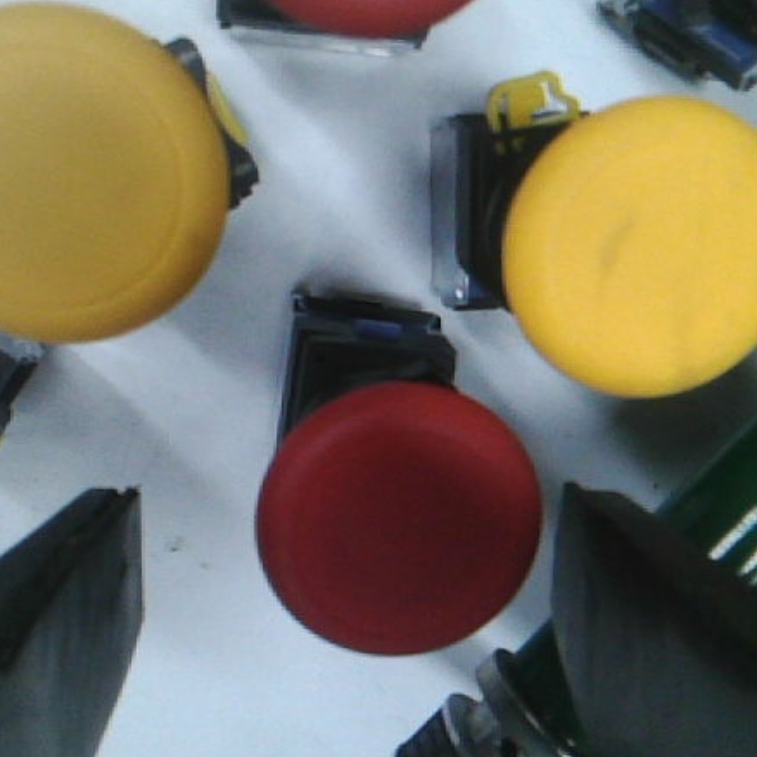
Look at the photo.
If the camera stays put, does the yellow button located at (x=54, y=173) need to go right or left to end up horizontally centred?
right
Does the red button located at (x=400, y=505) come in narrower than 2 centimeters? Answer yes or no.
no
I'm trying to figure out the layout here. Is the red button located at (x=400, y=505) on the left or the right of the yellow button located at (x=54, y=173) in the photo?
right
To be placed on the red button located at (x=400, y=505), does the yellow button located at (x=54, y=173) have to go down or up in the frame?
down
